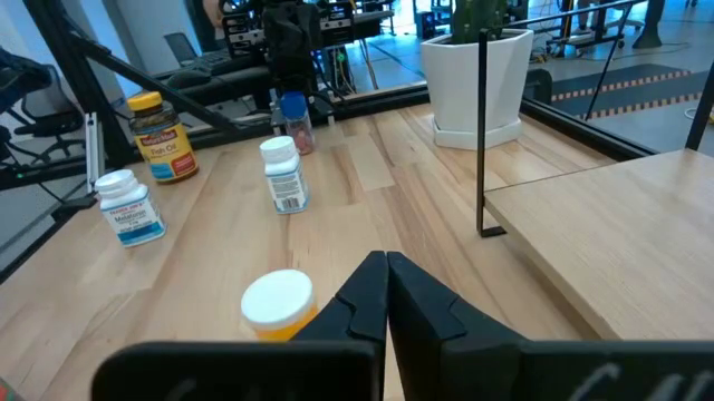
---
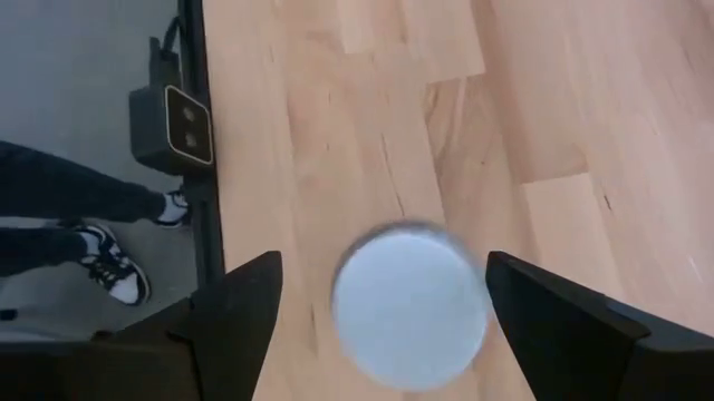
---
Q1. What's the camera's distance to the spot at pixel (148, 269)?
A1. ~114.0 cm.

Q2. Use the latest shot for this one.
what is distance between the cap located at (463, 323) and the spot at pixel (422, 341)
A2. ~1.4 cm.

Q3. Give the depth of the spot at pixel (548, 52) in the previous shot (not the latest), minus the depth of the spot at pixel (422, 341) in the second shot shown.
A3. 343.5 cm.

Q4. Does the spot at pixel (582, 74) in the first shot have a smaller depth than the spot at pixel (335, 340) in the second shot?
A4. No.

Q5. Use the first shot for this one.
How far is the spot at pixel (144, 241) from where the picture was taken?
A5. ~43.2 cm.

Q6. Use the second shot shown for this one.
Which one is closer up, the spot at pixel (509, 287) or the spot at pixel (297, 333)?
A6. The spot at pixel (509, 287).

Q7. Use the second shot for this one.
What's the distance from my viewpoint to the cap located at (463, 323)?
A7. ~11.1 cm.

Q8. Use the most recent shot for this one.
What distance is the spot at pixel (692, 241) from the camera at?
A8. ~20.8 cm.

